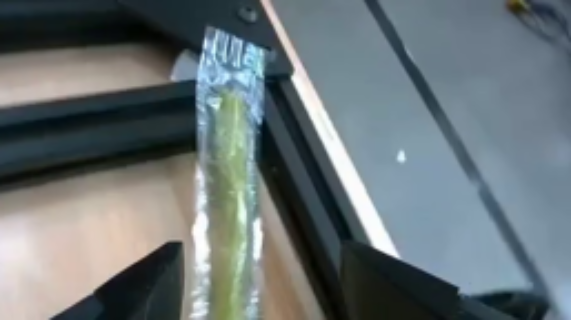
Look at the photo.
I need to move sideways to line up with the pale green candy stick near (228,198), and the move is 0.4 inches left.
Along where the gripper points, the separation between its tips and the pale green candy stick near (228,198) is 1.2 inches.
